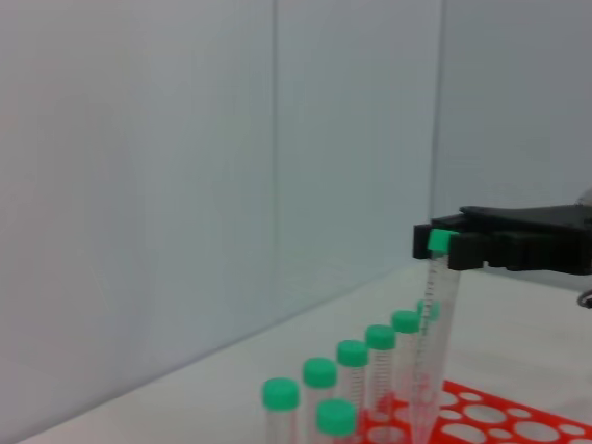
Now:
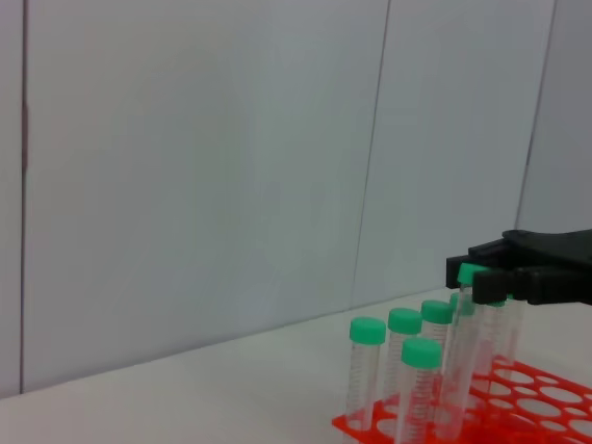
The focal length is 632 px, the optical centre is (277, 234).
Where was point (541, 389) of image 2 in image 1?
[465, 410]
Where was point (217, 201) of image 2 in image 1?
[121, 240]
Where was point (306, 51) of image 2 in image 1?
[200, 70]
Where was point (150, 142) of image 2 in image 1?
[35, 193]
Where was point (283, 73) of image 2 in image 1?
[177, 97]
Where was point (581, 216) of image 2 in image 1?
[496, 198]
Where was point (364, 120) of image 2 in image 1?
[271, 132]
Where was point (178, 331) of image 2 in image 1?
[94, 382]
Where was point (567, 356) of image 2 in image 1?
[492, 348]
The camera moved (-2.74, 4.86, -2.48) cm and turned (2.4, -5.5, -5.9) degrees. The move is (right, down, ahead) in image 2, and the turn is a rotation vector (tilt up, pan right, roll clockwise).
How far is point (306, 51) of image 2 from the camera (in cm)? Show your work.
In image 1: (200, 70)
Lens distortion: small
Corrected for the turn = (200, 70) rotated by (-2.4, 5.5, 5.9) degrees = (277, 95)
Shift in y = 95 - 51 = 44 px
Pixels from centre = 95 - 234 = -139 px
Depth = (focal length * move down - pixels from centre * move ahead) / shift = (632 * 4.86 - (-139) * (-2.48)) / 44 = (3071.52 - 344.72) / 44 = 2726.8 / 44 = 62.0 cm
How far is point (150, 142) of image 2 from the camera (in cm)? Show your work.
In image 1: (35, 193)
Lens distortion: small
Corrected for the turn = (35, 193) rotated by (-2.4, 5.5, 5.9) degrees = (107, 200)
Shift in y = 200 - 142 = 58 px
Pixels from centre = 200 - 234 = -34 px
Depth = (focal length * move down - pixels from centre * move ahead) / shift = (632 * 4.86 - (-34) * (-2.48)) / 58 = (3071.52 - 84.32) / 58 = 2987.2 / 58 = 51.5 cm
